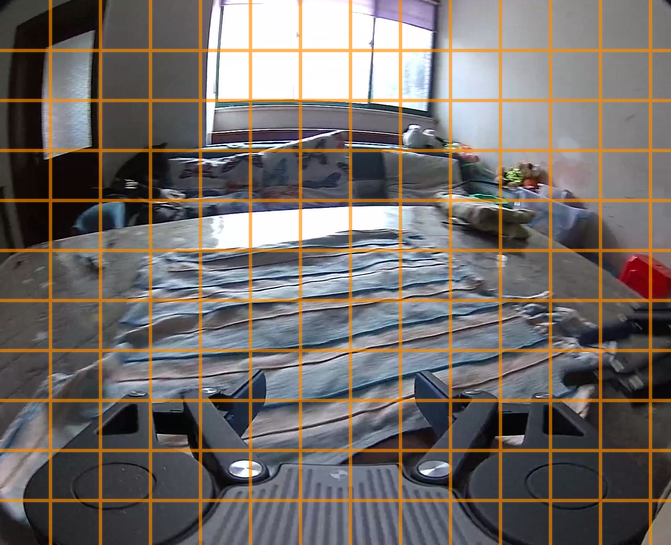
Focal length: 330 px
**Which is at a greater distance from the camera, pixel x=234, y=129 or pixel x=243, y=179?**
pixel x=234, y=129

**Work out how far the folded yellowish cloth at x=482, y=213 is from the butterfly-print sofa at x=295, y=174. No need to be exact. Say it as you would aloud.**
one thousand five hundred twenty millimetres

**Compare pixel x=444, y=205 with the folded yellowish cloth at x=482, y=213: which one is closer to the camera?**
the folded yellowish cloth at x=482, y=213

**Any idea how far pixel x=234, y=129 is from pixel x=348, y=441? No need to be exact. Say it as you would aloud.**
two thousand seven hundred six millimetres

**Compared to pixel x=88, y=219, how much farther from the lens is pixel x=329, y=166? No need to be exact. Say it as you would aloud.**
eight hundred forty-five millimetres

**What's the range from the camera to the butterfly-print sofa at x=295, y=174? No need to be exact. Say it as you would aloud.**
one thousand nine hundred thirteen millimetres

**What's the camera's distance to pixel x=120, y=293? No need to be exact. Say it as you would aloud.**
three hundred thirty-three millimetres

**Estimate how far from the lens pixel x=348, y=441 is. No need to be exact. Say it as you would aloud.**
one hundred seventy-eight millimetres

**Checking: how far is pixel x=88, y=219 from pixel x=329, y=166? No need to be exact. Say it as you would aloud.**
one thousand four hundred seventeen millimetres

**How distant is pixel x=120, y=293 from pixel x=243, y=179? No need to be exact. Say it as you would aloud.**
one thousand six hundred seventeen millimetres

